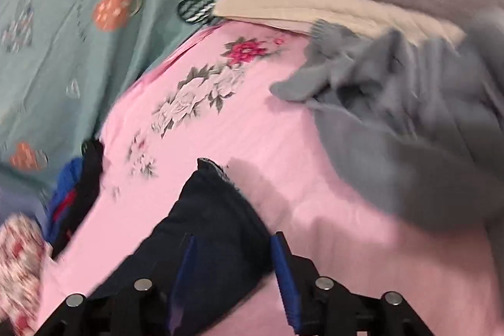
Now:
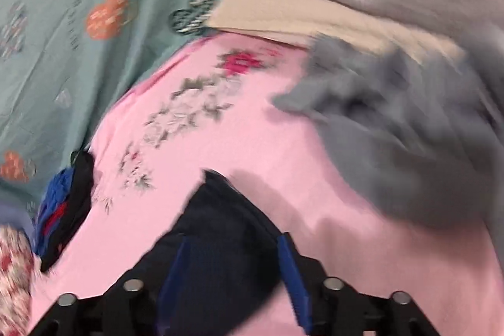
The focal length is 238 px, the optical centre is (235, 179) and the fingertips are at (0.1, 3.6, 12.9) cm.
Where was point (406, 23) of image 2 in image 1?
[408, 8]
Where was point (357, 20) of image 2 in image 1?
[359, 6]
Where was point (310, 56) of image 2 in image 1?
[312, 43]
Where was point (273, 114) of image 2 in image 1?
[273, 103]
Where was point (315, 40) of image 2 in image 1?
[317, 27]
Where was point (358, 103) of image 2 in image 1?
[356, 92]
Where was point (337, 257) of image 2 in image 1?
[328, 253]
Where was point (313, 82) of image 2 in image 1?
[312, 70]
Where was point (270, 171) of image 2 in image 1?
[266, 161]
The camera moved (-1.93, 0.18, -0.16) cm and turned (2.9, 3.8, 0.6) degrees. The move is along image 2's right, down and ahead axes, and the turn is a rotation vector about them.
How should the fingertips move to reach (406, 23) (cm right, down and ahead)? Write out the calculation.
In image 1: (408, 8)
Lens distortion: too large to triangulate
Estimated depth ~ 14.3 cm
Right of the camera ~ 16.2 cm
Down from the camera ~ -14.7 cm
Offset = (right, down, depth) - fingertips = (16.2, -14.7, 14.3) - (0.1, 3.6, 12.9) = (16.1, -18.3, 1.4) cm
Between the fingers? no
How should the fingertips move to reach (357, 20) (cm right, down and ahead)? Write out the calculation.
In image 1: (359, 6)
Lens distortion: large, but it mostly cancels out here
Corrected for the turn = (359, 6) rotated by (-2.9, -3.8, -0.6) degrees = (334, 28)
Shift in x = 334 - 357 = -23 px
Pixels from centre = 334 - 235 = 99 px
Depth = (focal length * move right - pixels from centre * move ahead) / shift = (238 * (-1.93) - 99 * (-0.16)) / (-23) = (-459.34 - (-15.84)) / (-23) = -443.5 / (-23) = 19.3 cm
Right of the camera ~ 13.5 cm
Down from the camera ~ -17.6 cm
Offset = (right, down, depth) - fingertips = (13.5, -17.6, 19.3) - (0.1, 3.6, 12.9) = (13.4, -21.2, 6.4) cm
Between the fingers? no
